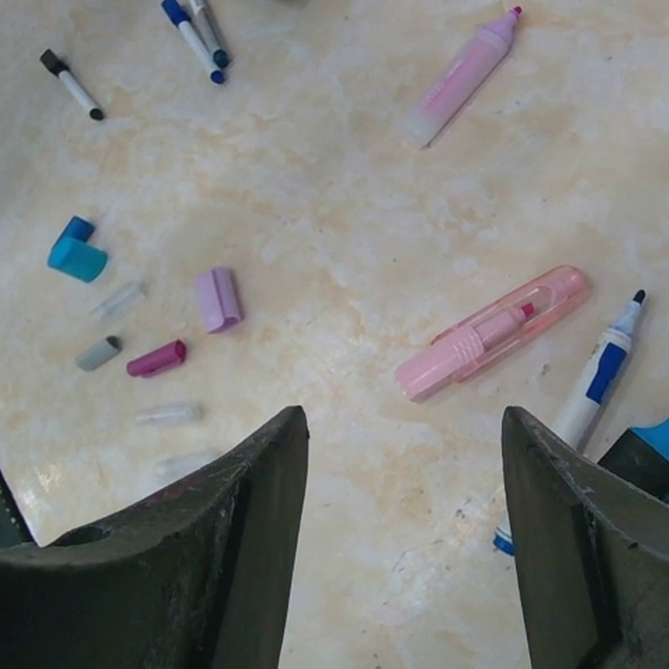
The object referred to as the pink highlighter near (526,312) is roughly 0.11 m long.
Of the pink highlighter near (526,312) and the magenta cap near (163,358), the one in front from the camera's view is the pink highlighter.
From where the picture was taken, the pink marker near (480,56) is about 0.36 m away.
